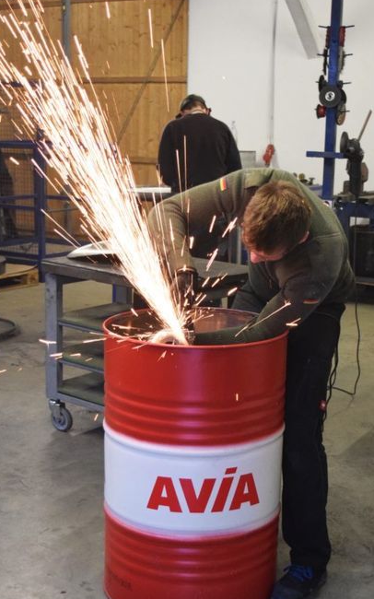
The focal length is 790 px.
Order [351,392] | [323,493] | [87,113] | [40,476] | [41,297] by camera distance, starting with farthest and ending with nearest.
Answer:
[87,113] > [41,297] > [351,392] > [40,476] > [323,493]

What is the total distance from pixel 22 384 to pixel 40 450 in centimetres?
97

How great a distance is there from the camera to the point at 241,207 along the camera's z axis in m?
2.41

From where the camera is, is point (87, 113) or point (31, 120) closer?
point (31, 120)

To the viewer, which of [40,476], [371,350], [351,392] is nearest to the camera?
[40,476]

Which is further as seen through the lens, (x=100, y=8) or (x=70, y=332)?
(x=100, y=8)

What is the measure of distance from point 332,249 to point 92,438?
6.08 ft

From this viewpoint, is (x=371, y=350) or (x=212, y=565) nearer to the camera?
(x=212, y=565)

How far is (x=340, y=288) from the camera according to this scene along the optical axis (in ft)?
7.97

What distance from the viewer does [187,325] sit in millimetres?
2415

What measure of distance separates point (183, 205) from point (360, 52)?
5959 millimetres

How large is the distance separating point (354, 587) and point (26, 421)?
1.90m

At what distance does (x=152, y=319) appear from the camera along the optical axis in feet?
8.29

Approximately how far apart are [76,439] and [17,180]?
677 centimetres

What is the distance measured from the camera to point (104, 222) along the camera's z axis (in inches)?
123

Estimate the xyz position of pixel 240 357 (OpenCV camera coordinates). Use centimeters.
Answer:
(14, 15, 207)

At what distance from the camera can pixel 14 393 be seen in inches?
168

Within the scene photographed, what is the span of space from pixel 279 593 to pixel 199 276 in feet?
4.59

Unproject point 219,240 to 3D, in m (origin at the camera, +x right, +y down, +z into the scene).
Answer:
(0.20, -0.36, 4.82)

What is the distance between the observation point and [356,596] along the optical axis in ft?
8.06

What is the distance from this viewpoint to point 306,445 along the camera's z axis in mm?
2377

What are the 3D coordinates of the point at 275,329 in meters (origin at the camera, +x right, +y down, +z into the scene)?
(0.25, 0.08, 2.19)

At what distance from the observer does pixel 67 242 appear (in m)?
9.38
